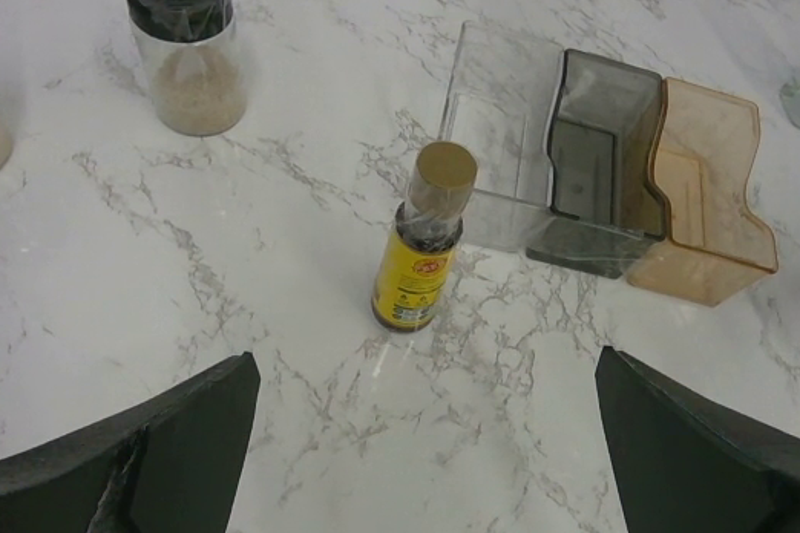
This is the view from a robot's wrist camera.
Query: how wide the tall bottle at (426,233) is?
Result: I'd say 1.3 inches.
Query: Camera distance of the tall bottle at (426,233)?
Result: Approximately 11.8 inches.
